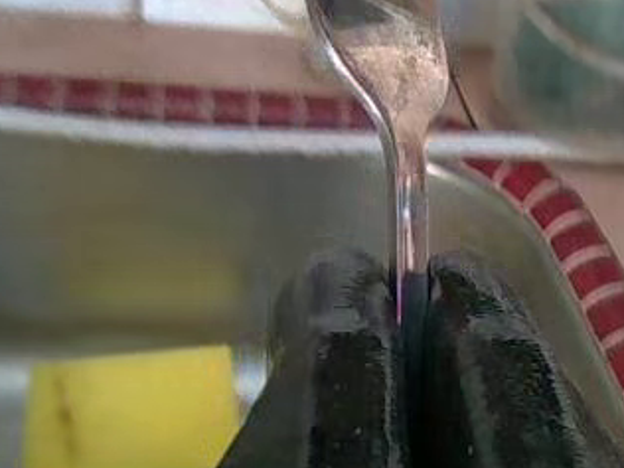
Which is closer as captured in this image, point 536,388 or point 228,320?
point 536,388

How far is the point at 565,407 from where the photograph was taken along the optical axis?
0.065m

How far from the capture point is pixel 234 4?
37.6 centimetres

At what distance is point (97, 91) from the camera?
0.323m

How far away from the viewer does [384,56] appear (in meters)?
0.111

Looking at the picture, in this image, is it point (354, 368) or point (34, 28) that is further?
point (34, 28)

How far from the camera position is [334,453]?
6.1cm

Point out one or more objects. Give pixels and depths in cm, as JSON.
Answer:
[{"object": "fork", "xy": [393, 2], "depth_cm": 11.4}]

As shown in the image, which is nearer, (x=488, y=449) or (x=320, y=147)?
(x=488, y=449)

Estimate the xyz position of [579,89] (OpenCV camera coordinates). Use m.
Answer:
(0.099, -0.053, 0.291)

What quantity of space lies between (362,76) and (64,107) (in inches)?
9.07

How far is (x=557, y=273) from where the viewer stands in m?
0.276

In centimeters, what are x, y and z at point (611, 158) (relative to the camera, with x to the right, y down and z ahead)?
(11.6, -2.9, 30.7)

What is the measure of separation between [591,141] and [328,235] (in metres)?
0.114

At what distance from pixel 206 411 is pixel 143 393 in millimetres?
29

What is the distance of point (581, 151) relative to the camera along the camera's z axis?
307 millimetres

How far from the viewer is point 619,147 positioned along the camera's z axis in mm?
304
